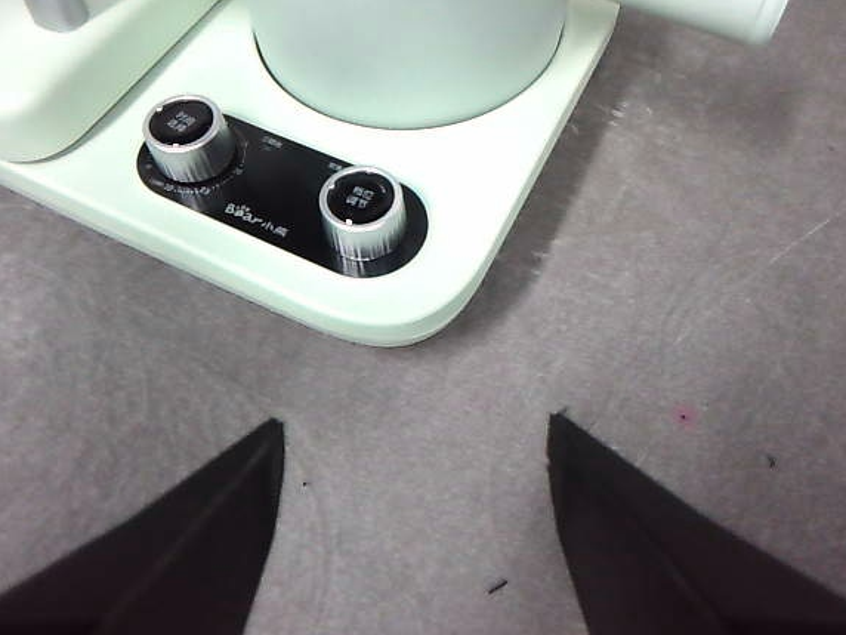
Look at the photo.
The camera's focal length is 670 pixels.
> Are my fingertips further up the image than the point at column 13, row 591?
Yes.
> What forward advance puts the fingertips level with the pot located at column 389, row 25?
16.9 centimetres or so.
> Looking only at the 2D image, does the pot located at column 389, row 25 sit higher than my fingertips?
Yes.
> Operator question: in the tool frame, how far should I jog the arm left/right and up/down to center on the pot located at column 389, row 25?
You'd move 0.9 centimetres left and 7.0 centimetres up.
